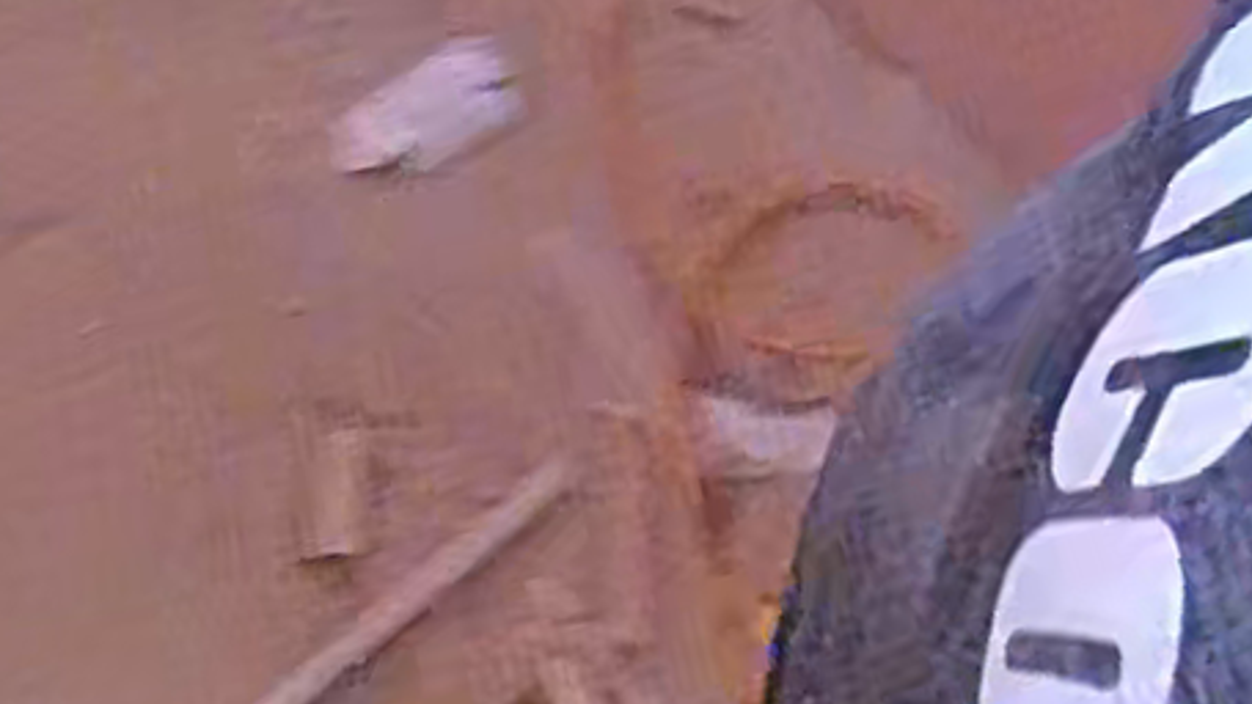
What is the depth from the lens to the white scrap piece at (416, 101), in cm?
160.9
